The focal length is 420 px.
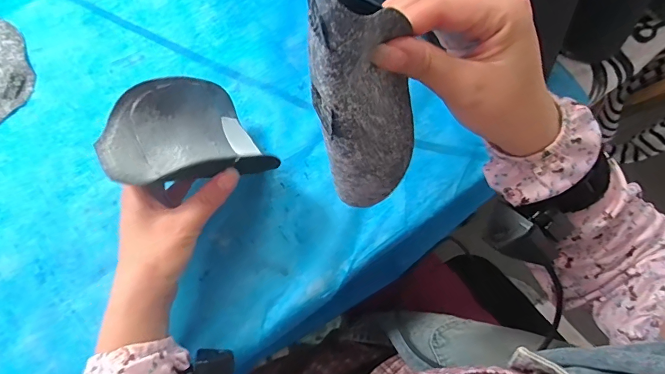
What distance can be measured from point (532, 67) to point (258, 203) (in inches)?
9.96

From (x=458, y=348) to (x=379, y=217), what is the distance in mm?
163

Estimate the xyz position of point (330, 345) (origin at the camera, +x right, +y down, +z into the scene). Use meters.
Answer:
(-0.002, 0.228, 0.588)

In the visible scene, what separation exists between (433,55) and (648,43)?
0.38 metres

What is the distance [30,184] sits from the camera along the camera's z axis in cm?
39.3

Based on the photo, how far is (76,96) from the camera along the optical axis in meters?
0.42

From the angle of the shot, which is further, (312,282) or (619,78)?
(619,78)

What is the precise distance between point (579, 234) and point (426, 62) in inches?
7.14

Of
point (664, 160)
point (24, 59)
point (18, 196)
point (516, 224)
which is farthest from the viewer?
point (664, 160)

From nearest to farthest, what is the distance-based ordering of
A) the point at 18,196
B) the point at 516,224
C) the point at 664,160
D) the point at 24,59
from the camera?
the point at 516,224
the point at 18,196
the point at 24,59
the point at 664,160

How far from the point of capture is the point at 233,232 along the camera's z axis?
38.0cm

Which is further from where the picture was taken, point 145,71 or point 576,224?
point 145,71

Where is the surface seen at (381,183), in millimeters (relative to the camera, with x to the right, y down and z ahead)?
(31, -2, 258)

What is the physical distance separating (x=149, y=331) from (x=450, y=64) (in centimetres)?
26.6

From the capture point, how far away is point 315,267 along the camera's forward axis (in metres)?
0.37

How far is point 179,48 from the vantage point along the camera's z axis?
43.9 cm

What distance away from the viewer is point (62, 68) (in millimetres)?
429

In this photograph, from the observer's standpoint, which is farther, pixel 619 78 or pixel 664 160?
pixel 664 160

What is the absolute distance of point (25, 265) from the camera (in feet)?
1.21

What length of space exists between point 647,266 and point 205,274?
35.1cm

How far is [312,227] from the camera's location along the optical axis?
0.39 metres

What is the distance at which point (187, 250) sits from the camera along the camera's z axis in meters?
0.30

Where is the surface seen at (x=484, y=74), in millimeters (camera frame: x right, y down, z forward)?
(80, -59, 221)
